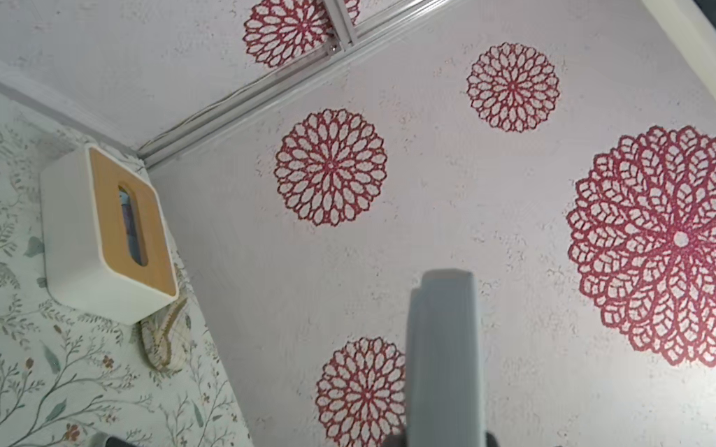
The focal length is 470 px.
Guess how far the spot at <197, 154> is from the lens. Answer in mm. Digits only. 940
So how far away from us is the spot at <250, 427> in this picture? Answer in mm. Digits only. 828
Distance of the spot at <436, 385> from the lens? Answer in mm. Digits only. 73
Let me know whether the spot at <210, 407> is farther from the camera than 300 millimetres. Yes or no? Yes.
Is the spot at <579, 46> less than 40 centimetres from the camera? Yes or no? No.
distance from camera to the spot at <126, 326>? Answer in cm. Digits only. 62.9
